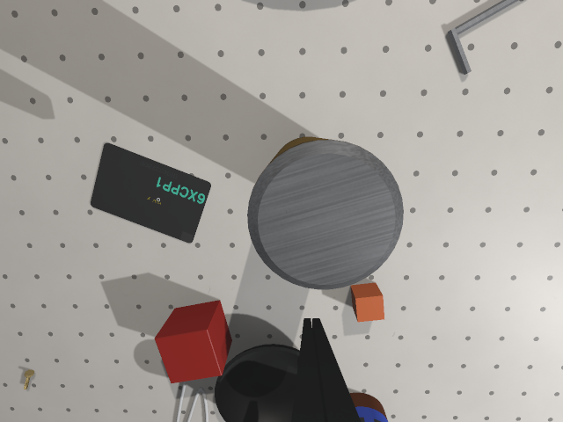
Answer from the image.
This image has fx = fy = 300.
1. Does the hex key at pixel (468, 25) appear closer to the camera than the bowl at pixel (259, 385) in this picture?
yes
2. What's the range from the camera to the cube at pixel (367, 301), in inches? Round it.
9 inches
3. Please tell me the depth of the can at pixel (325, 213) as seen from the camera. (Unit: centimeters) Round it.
10 centimeters
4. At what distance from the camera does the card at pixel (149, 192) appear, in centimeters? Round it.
24 centimeters
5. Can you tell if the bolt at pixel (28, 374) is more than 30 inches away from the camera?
no
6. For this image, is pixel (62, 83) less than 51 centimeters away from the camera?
yes
